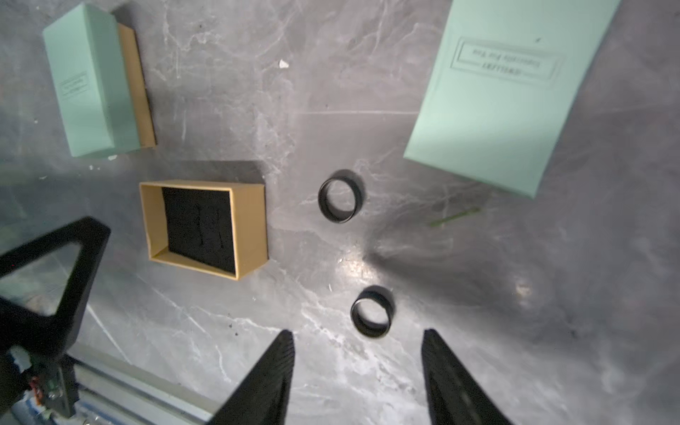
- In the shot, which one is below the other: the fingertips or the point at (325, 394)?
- The point at (325, 394) appears below the fingertips in the shot.
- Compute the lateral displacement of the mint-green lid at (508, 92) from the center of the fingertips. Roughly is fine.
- 6cm to the right, roughly.
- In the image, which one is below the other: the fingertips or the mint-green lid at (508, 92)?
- In the image, the fingertips are below the mint-green lid at (508, 92).
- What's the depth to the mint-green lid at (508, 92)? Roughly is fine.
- It's about 9cm away.
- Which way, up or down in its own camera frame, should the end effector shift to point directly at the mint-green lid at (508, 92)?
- Go up.
